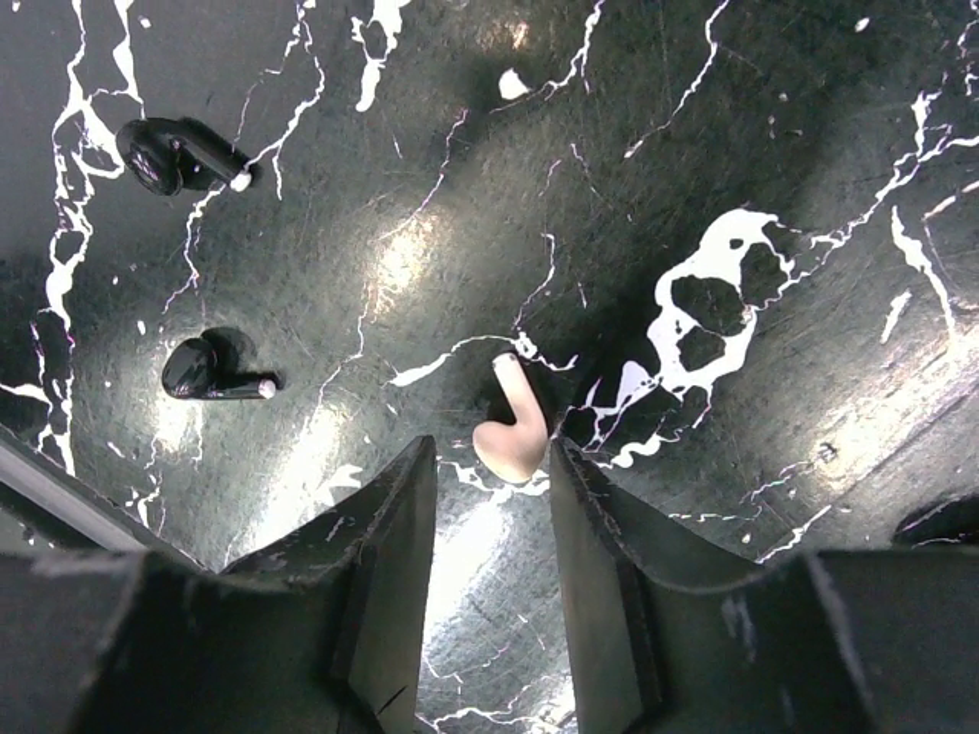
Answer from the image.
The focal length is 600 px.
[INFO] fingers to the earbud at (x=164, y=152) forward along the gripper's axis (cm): 5.3
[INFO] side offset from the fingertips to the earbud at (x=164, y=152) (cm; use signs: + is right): -7.8
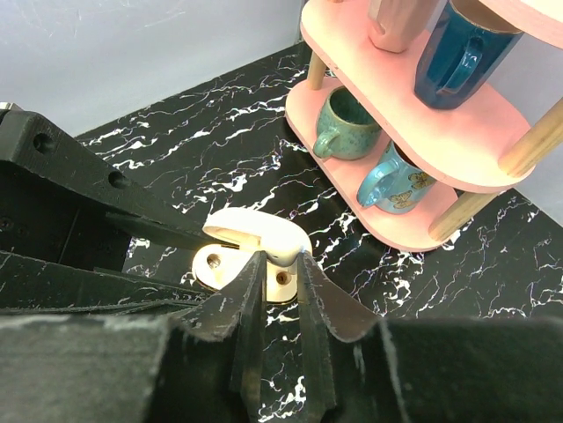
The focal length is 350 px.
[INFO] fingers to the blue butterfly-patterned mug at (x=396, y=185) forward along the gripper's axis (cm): 25.7
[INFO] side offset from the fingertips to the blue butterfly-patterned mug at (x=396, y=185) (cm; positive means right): 15.7
